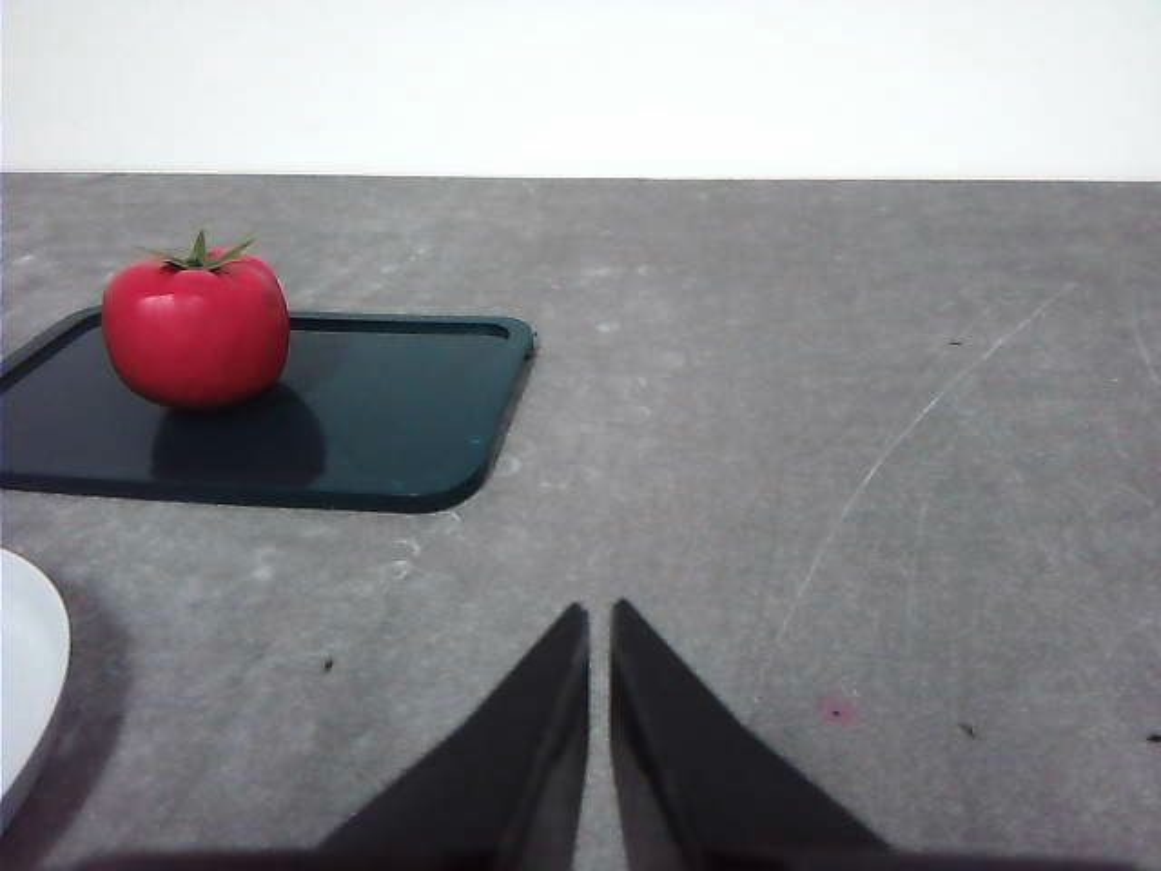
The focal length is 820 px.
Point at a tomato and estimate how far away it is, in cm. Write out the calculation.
Location: (198, 329)
Endpoints: (165, 257), (233, 401)
Apparent size = sqrt((233 - 165)**2 + (401 - 257)**2) = 159 px
Actual size ~ 6.8 cm
Depth = focal length * actual size / apparent size = 820 * 6.8 / 159 = 35.1 cm
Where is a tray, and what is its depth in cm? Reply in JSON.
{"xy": [380, 427], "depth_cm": 37.0}
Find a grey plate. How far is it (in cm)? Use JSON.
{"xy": [28, 679], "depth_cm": 25.4}
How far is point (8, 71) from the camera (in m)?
0.681
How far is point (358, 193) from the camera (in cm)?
66.3
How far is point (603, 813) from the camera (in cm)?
21.8
